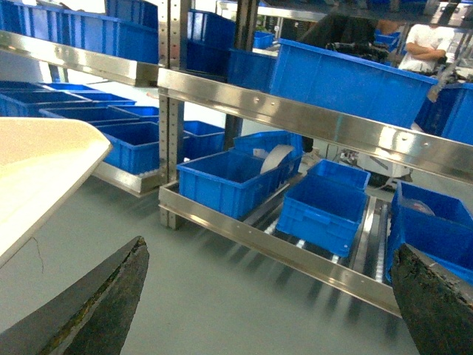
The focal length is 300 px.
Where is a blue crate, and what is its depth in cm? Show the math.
Position in the image: (312, 75)
Opposite edges: (276, 66), (422, 103)
Span in pixels = sqrt((422 - 276)^2 + (103 - 66)^2) = 151 px
Real span ≈ 44.6 cm
Depth = focal length * real span / span in pixels = 300 * 44.6 / 151 = 88.6 cm
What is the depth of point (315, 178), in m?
1.538
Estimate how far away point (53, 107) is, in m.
1.984
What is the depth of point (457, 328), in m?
0.072
